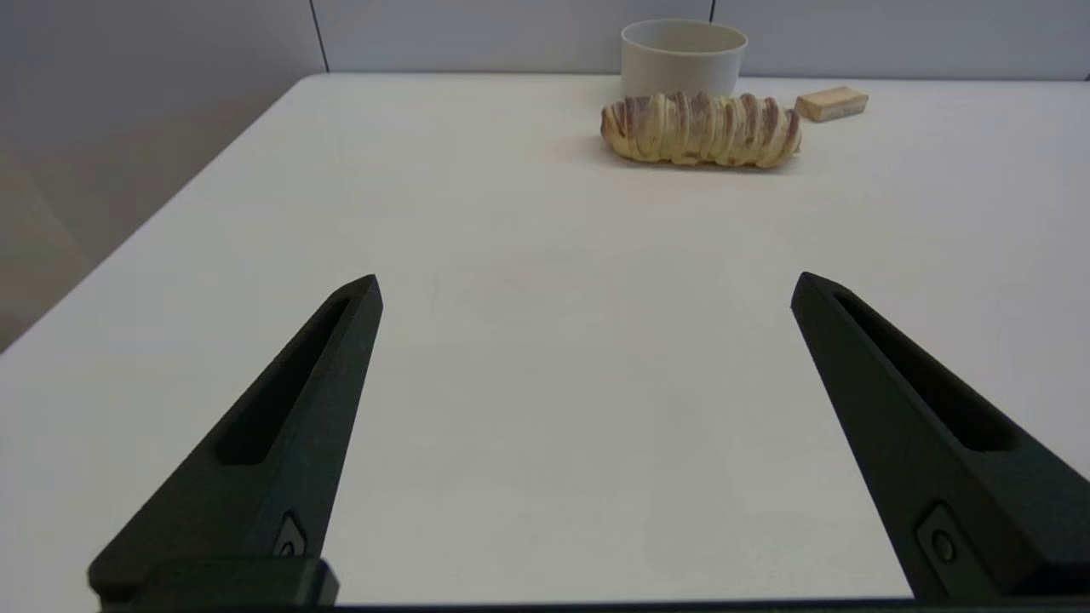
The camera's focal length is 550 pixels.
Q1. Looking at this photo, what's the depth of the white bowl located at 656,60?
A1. I'd estimate 18.3 in.

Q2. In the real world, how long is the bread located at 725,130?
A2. Around 5.8 in, longest side.

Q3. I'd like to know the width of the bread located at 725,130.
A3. It's about 2.0 in across.

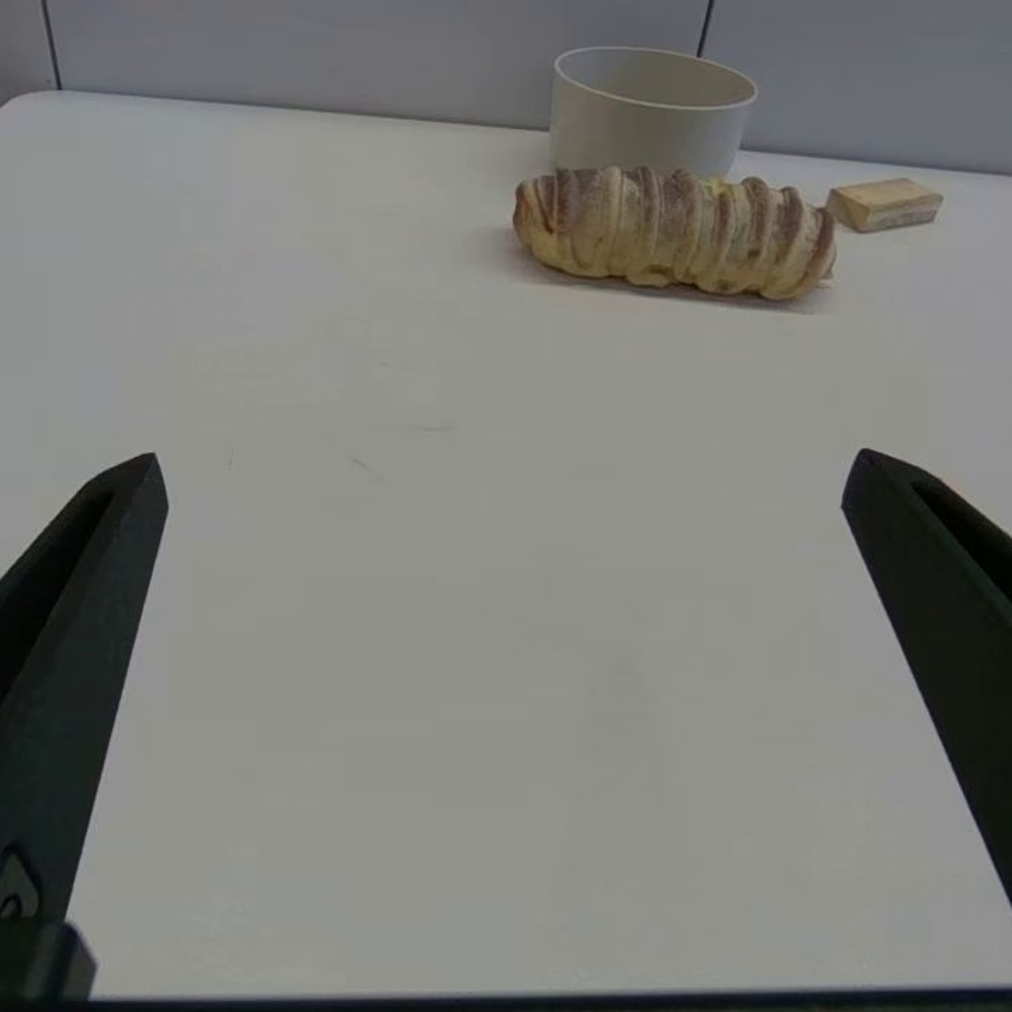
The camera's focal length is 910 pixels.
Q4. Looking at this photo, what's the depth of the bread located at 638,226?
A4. I'd estimate 16.2 in.

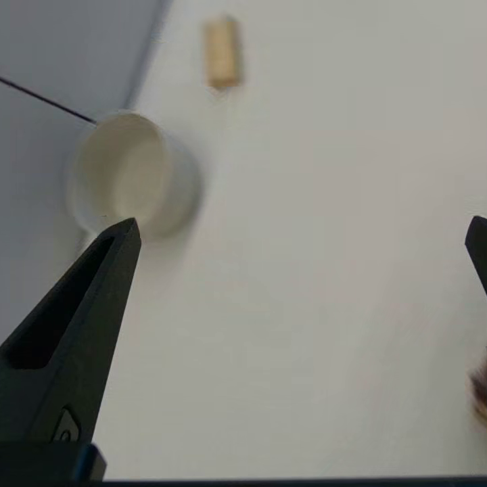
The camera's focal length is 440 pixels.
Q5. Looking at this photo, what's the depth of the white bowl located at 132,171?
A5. I'd estimate 16.8 in.

